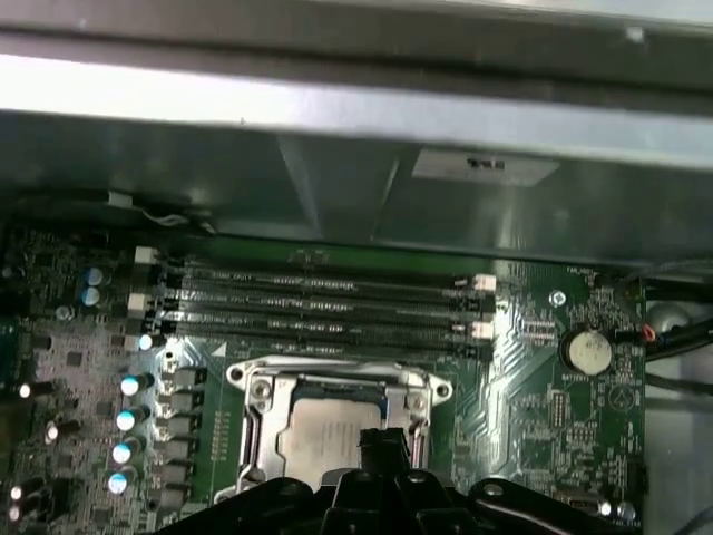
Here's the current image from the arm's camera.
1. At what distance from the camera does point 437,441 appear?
Somewhere near 20.2 centimeters.
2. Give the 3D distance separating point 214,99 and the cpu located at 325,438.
The distance is about 16.5 centimeters.
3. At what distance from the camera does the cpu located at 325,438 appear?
About 19.3 centimeters from the camera.
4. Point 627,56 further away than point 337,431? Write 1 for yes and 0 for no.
0
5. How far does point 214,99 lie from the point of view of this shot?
I'd say 5.9 centimeters.
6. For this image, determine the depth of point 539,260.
It's roughly 20.6 centimeters from the lens.
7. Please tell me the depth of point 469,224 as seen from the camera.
15.4 centimeters.
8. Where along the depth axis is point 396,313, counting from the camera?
Approximately 20.5 centimeters.
